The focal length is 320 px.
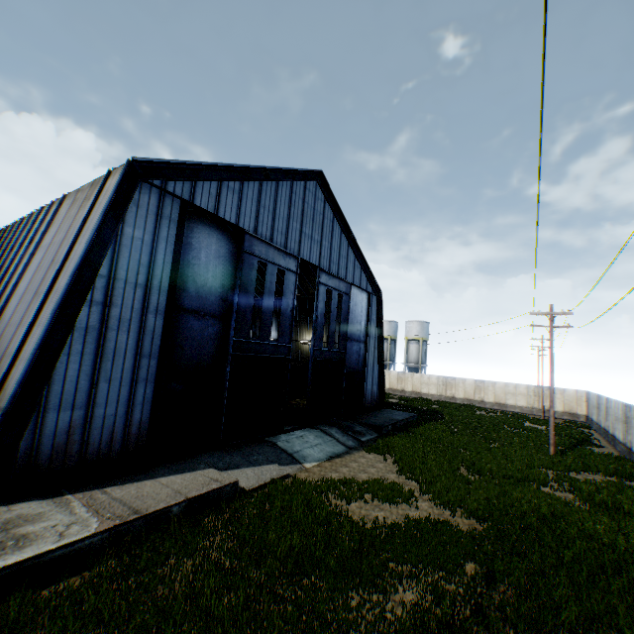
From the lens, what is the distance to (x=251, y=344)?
16312 mm

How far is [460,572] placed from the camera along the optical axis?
788cm

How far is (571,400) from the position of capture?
38.2m

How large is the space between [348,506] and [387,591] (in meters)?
4.52

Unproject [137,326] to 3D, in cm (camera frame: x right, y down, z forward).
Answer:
(-665, 35, 1173)

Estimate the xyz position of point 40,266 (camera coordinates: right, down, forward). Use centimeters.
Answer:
(-1080, -195, 1236)

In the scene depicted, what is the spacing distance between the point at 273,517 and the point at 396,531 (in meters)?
3.92

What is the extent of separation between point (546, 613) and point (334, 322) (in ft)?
58.6

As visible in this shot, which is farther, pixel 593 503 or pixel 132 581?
pixel 593 503

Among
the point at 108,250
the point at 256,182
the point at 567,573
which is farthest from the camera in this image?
the point at 256,182

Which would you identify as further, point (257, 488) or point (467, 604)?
point (257, 488)

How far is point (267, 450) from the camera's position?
15320mm

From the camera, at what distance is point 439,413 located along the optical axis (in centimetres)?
3322

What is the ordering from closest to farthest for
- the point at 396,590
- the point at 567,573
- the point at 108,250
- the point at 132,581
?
the point at 132,581 → the point at 396,590 → the point at 567,573 → the point at 108,250

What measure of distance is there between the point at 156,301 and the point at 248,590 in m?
9.73

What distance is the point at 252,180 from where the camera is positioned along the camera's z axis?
1638cm

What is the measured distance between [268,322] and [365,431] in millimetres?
10672

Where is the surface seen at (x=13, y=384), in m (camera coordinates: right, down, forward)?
(-8.79, 1.97, 9.18)

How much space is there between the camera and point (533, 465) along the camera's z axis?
690 inches

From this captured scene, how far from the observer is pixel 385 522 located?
1042 centimetres

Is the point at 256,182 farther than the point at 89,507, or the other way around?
the point at 256,182

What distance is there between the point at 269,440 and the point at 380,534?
837 centimetres

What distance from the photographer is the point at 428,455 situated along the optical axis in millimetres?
17766
